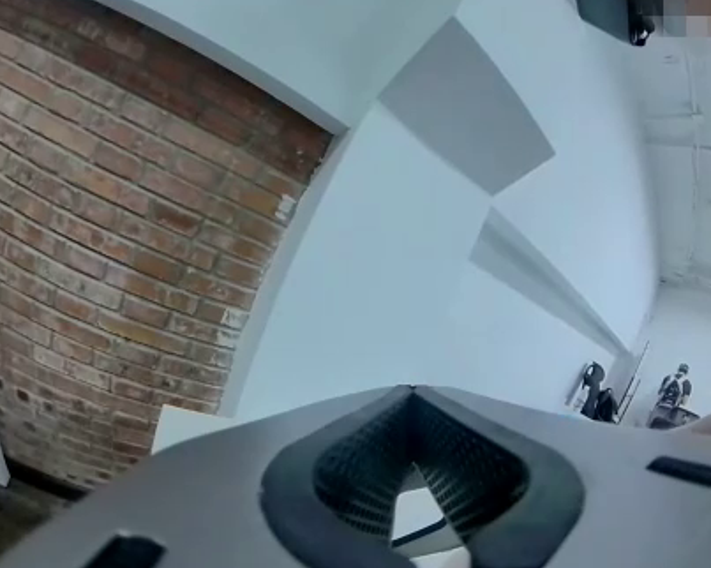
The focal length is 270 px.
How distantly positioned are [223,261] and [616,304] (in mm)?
2477

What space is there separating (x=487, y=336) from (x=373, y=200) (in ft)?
2.816

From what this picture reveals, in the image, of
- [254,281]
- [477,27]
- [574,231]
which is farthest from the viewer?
[574,231]

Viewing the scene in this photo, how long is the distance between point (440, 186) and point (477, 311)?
0.615 meters

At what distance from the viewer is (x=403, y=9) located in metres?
0.407

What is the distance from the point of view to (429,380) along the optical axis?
969mm

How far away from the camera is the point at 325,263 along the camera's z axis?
505mm

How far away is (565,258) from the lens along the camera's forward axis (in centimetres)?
89.0

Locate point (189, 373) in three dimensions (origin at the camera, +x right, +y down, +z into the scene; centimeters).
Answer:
(-42.7, 22.9, 64.4)

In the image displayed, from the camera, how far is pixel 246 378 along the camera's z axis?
0.522m

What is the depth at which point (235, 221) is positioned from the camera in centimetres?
58.7

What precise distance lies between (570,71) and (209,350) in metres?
1.166

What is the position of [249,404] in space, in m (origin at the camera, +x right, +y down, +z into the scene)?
(-0.222, 0.249, 0.533)

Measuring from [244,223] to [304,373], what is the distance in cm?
35.4

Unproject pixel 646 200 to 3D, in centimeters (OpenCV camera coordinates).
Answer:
(242.0, -67.2, 137.2)

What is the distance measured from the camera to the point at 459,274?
63.5 centimetres

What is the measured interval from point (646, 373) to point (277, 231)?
4989 millimetres

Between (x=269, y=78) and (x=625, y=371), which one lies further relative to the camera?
(x=625, y=371)

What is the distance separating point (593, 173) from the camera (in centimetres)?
85.0

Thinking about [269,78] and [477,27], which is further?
[269,78]

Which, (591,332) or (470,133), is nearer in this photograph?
(470,133)

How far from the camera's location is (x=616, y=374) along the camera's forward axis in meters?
2.628

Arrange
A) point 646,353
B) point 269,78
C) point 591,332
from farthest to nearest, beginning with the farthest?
1. point 646,353
2. point 591,332
3. point 269,78
